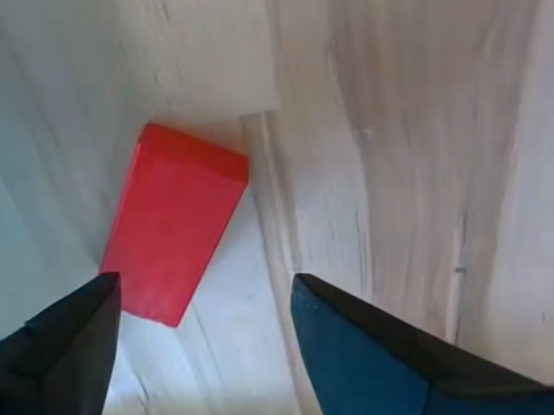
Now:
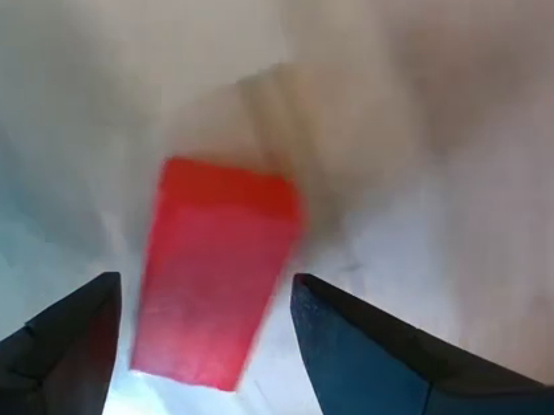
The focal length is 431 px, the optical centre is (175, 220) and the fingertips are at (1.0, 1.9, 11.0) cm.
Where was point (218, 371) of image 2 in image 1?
[166, 309]
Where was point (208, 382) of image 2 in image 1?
[157, 318]
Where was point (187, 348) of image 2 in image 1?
[142, 285]
